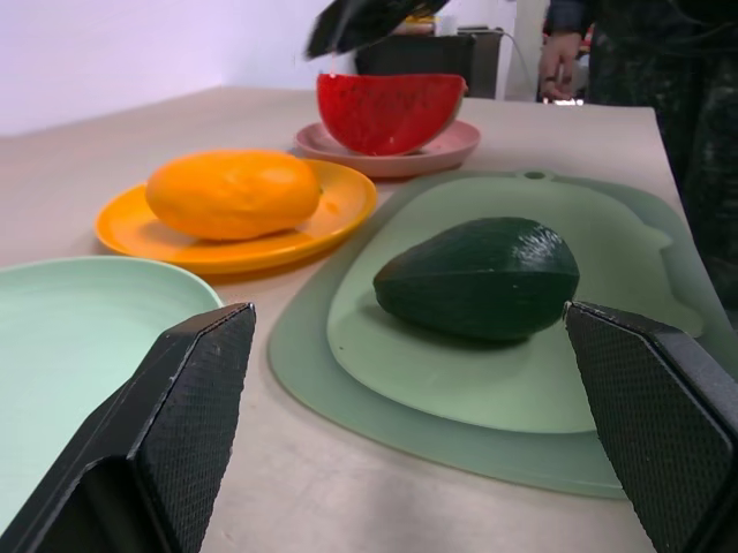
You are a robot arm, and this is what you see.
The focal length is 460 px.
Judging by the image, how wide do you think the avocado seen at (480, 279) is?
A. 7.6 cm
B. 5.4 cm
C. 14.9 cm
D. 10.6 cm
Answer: B
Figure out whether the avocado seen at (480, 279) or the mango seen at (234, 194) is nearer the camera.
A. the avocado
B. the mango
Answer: A
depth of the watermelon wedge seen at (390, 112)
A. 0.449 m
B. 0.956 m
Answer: A
